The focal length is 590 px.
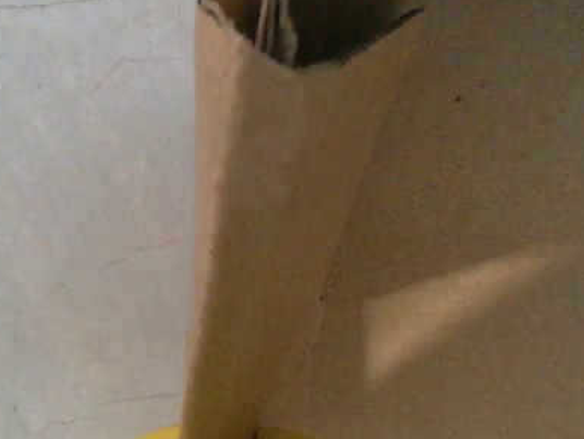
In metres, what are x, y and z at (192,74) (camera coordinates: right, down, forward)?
(-0.023, -0.032, 0.132)

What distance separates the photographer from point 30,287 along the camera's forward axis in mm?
122

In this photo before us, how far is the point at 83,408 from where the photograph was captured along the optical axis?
0.126m

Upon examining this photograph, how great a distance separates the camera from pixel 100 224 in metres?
0.127

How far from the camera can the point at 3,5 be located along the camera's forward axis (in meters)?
0.119

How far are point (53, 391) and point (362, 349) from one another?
2.77 inches

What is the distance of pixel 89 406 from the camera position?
126 millimetres

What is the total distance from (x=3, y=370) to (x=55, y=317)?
0.016 metres

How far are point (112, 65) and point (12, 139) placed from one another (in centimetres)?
2.7

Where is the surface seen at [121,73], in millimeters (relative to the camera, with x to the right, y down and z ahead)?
(-37, -32, 128)

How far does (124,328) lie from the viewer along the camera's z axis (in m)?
0.129

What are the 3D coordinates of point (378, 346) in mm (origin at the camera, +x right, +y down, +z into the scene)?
(20, 30, 140)

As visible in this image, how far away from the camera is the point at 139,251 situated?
130mm

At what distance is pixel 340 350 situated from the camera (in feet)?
0.448

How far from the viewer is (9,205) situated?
12.0 cm

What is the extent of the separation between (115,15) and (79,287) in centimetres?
6.0
